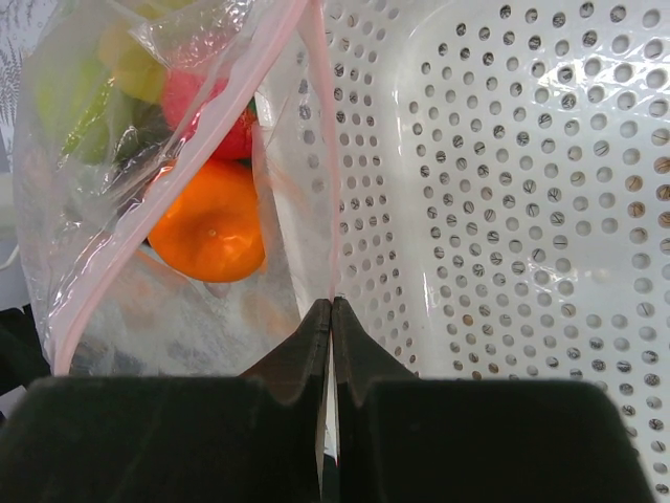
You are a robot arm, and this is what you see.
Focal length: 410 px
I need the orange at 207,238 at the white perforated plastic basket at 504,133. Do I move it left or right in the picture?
right
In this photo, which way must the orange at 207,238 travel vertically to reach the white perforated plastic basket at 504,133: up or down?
up
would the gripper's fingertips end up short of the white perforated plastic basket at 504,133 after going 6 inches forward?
no
